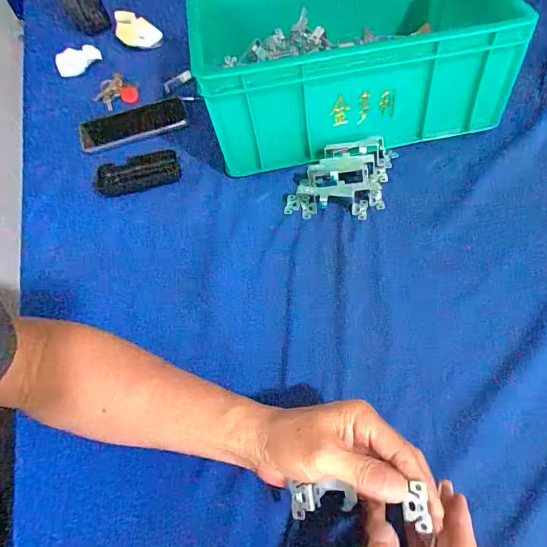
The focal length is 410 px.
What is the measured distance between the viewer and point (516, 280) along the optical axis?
0.431m

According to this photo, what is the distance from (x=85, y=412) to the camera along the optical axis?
0.358 metres

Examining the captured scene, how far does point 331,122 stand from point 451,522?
462 mm

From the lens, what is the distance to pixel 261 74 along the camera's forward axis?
46.5cm

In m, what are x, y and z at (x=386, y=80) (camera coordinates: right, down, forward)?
(0.139, -0.233, 0.492)

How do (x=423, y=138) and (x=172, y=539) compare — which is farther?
(x=423, y=138)

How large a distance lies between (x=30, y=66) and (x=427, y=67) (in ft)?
2.180

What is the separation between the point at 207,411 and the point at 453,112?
0.490 metres

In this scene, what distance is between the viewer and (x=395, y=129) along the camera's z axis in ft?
1.807

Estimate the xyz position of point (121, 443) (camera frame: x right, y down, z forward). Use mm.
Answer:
(-131, 150, 368)

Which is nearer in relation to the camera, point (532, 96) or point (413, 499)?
point (413, 499)

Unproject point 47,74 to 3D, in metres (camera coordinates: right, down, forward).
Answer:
(-0.386, -0.343, 0.777)

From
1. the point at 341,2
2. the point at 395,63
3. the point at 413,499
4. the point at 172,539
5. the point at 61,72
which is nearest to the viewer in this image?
the point at 413,499

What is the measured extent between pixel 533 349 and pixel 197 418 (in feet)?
1.095

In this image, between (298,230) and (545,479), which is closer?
(545,479)

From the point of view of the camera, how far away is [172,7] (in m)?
1.075

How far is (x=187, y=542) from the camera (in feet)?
1.139

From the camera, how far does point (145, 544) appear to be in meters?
0.351

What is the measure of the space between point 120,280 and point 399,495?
18.23 inches

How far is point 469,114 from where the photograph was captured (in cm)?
54.2

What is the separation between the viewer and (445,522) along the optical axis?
0.821ft

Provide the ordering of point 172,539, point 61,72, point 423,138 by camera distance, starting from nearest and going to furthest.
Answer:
point 172,539, point 423,138, point 61,72

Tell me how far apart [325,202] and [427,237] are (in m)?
0.133
